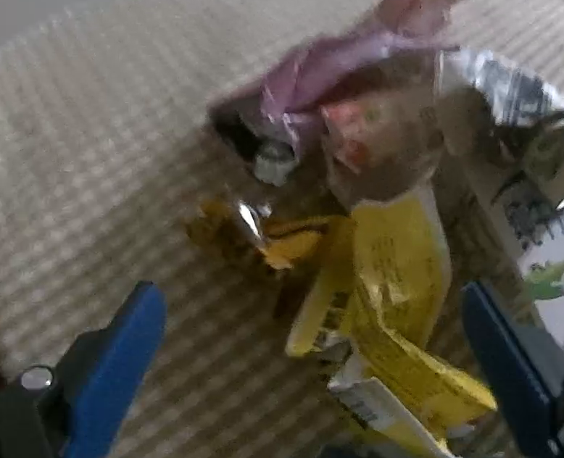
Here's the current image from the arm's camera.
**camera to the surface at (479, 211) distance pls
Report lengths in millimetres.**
181 millimetres

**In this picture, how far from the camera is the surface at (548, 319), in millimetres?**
153 millimetres

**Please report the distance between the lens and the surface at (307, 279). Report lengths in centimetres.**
18.0 centimetres

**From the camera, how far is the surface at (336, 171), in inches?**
7.4 inches

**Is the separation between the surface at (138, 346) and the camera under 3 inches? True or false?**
false

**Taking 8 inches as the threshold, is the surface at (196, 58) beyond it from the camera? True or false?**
true

